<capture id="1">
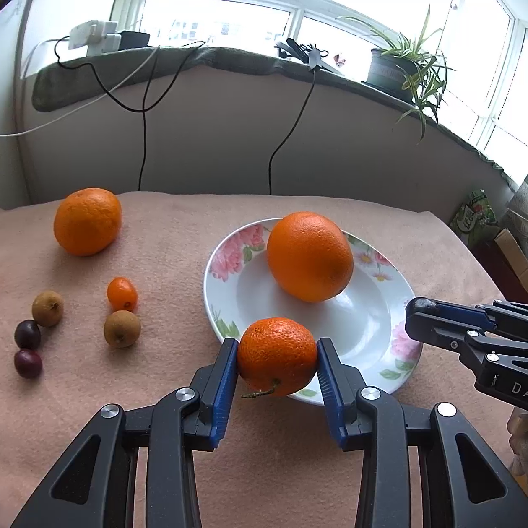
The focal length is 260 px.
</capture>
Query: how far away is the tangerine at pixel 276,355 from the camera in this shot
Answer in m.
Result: 0.099
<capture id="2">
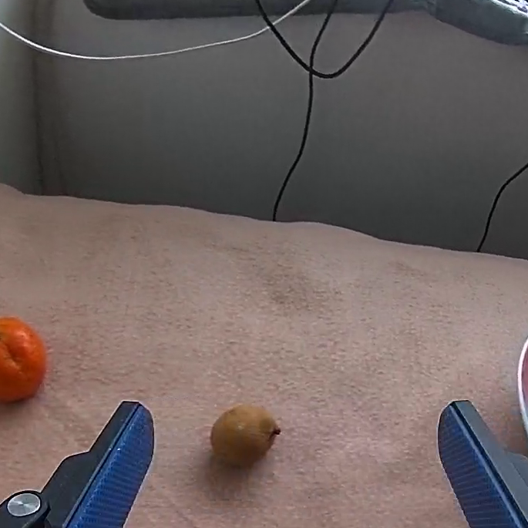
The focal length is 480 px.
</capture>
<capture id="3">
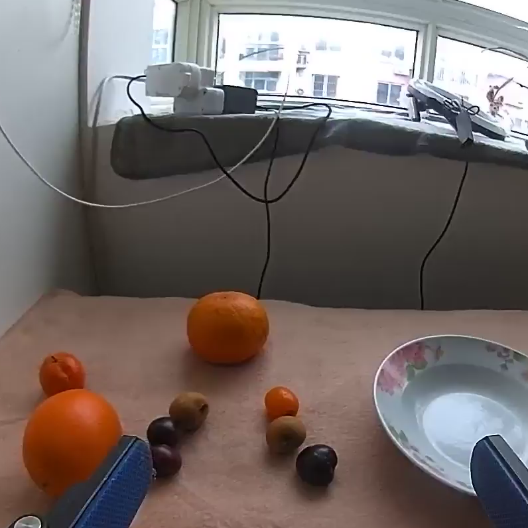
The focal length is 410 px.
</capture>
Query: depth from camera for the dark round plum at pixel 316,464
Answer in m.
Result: 0.247
